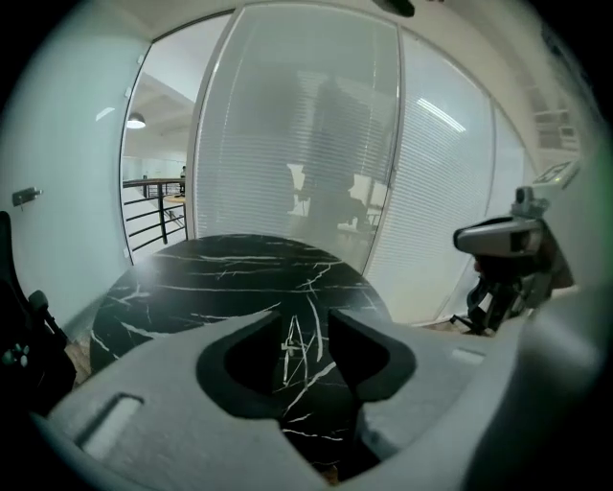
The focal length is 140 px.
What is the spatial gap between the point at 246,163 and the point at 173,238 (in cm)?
208.3

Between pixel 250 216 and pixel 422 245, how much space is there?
1.091m

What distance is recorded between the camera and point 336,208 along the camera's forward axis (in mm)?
737

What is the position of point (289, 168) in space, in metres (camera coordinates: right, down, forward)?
(-0.080, -0.377, 0.667)

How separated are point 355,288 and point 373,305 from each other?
8.1cm

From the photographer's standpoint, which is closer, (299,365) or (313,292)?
(299,365)

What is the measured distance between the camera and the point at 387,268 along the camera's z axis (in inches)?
33.90

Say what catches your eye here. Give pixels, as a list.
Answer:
- glasses (289, 344)

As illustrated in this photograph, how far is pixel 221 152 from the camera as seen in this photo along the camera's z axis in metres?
0.624

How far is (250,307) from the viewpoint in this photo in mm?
306

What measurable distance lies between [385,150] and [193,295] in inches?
39.09

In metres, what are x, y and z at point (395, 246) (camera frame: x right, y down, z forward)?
(0.550, 0.017, 0.811)

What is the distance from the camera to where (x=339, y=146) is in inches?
24.84

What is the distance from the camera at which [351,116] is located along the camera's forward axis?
57.4cm

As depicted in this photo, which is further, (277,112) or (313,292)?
(277,112)

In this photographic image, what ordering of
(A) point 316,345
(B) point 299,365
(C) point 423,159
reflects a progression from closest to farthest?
1. (B) point 299,365
2. (A) point 316,345
3. (C) point 423,159

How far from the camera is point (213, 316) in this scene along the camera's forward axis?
10.10 inches

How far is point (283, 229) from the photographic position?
0.774 m
